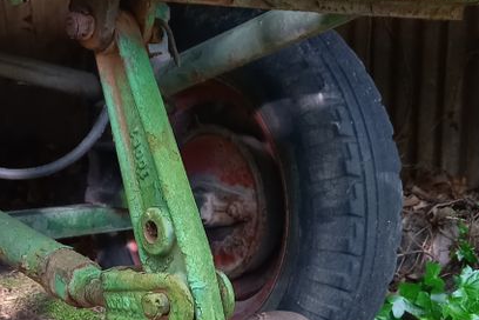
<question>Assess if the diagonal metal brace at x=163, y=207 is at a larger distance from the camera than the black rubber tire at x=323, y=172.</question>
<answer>no</answer>
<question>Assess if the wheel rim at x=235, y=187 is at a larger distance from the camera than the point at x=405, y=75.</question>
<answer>no</answer>
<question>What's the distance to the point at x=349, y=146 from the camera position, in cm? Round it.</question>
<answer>168</answer>
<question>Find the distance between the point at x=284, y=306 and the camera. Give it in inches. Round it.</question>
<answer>69</answer>
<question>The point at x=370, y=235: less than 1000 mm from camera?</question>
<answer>no</answer>
